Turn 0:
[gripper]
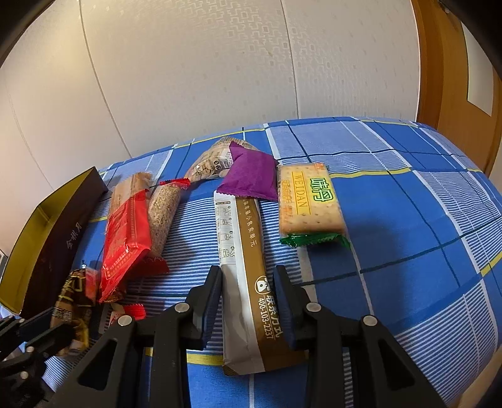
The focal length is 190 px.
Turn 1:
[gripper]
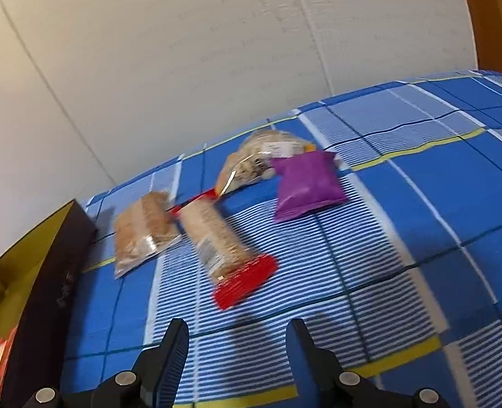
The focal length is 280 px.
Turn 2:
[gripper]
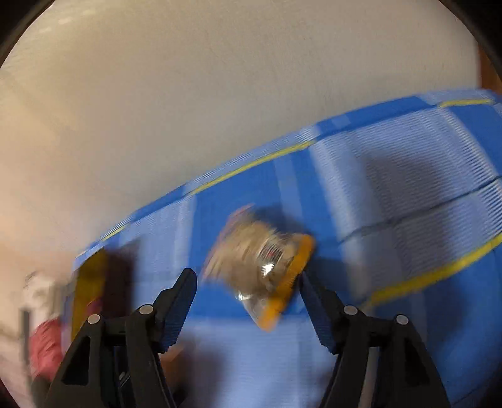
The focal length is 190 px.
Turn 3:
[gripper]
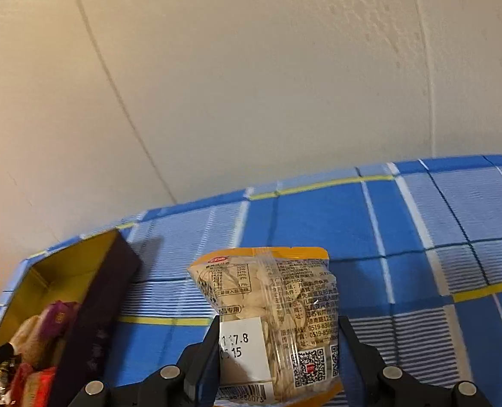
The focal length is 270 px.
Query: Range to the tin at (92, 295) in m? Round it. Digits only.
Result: 0.20
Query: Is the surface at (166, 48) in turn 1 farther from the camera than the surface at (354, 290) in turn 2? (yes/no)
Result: yes
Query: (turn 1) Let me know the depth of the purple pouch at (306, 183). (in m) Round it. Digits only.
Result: 0.20
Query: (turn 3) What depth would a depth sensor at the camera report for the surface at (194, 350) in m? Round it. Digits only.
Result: 0.08
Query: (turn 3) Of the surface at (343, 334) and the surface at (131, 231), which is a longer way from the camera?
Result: surface at (131, 231)
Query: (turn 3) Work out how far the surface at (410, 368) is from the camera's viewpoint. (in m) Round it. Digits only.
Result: 0.11
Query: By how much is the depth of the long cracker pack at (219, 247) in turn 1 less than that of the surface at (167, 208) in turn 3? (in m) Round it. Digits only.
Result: 0.20
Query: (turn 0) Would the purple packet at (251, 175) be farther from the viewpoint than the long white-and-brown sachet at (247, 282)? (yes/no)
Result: yes
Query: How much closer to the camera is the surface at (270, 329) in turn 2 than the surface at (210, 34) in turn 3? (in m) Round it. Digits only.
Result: 0.15
